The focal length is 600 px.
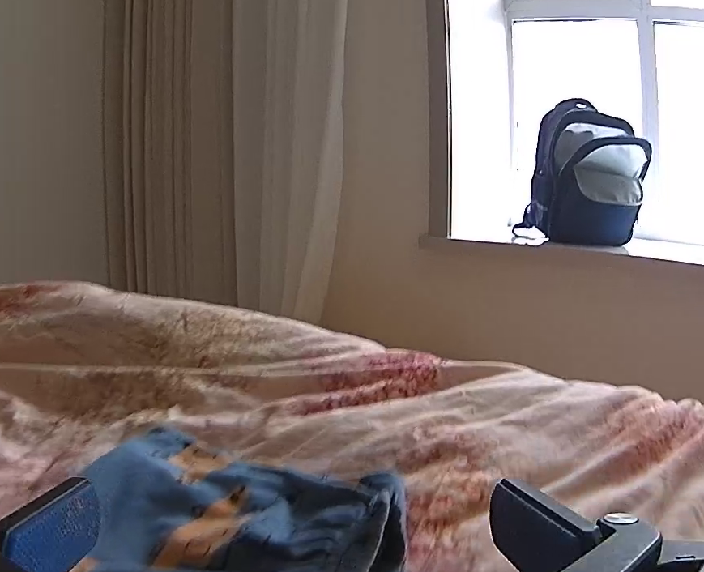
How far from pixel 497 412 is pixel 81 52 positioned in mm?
2248

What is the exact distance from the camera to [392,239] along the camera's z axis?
1.852m

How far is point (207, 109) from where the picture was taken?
2.009m

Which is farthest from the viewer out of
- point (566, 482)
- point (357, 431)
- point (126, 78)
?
point (126, 78)

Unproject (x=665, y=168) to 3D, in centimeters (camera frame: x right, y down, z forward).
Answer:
(117.7, -45.5, 202.8)

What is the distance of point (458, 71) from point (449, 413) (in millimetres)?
1508

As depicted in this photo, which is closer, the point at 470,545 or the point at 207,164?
the point at 470,545

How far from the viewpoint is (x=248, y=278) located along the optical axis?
6.648 ft

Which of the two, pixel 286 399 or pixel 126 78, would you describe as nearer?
pixel 286 399

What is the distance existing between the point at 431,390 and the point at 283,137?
1.443 meters

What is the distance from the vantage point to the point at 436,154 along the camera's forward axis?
1766 millimetres

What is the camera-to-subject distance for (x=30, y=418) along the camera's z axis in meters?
0.492

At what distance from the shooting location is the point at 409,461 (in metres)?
0.434

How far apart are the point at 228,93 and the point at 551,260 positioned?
3.953ft

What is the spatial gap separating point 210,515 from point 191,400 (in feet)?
0.678

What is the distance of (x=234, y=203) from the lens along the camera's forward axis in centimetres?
204.6

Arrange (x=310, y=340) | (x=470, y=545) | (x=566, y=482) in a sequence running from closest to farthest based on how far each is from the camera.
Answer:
(x=470, y=545) < (x=566, y=482) < (x=310, y=340)

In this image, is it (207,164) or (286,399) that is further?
(207,164)

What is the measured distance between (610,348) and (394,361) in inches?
46.37

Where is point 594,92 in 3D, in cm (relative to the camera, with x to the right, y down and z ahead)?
(95.3, -76.4, 215.7)

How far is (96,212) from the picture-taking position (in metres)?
2.256

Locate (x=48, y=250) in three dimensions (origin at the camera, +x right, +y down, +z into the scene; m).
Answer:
(-1.133, -0.150, 2.072)

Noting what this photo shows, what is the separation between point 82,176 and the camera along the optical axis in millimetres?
2177
